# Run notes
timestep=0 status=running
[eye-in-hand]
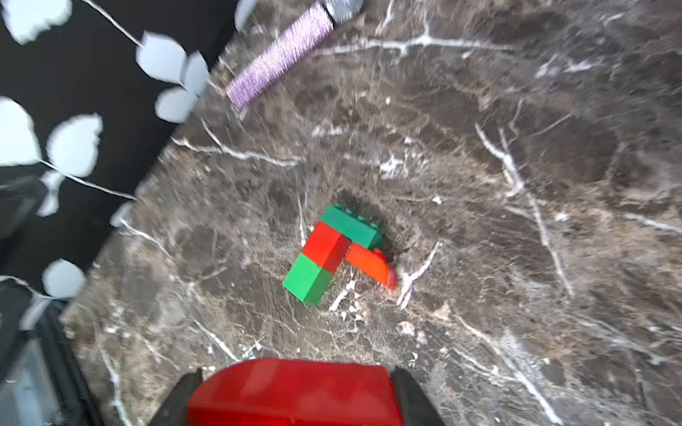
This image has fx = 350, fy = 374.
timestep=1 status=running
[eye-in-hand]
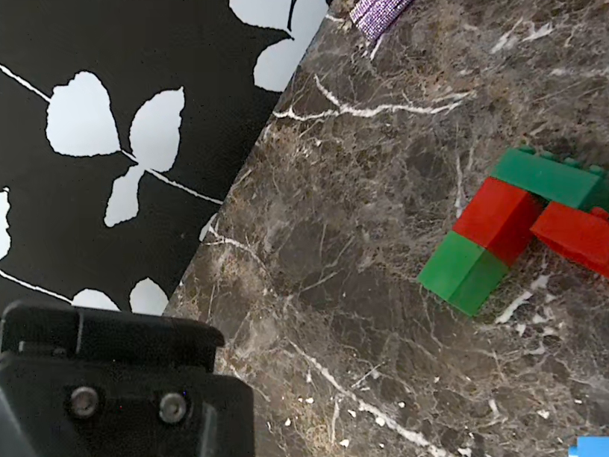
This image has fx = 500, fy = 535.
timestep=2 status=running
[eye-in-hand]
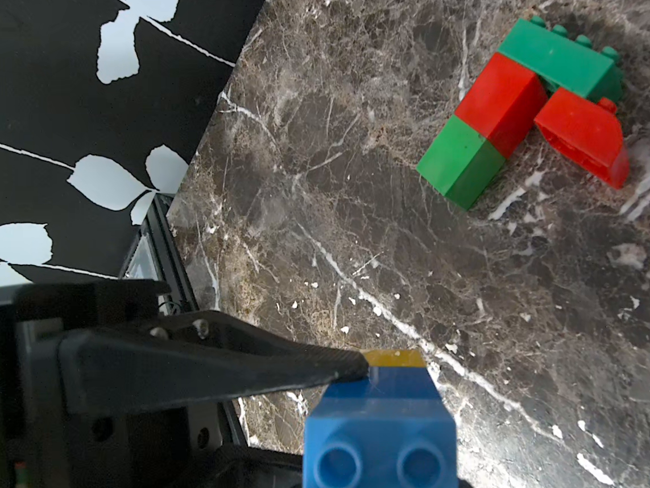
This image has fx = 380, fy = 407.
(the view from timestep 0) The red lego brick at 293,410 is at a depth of 3.2 in.
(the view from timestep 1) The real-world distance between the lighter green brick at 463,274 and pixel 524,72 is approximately 6.4 in.
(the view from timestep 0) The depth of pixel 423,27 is 17.8 in.
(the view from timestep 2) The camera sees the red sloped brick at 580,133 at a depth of 7.0 in.
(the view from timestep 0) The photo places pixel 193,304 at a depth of 18.2 in.
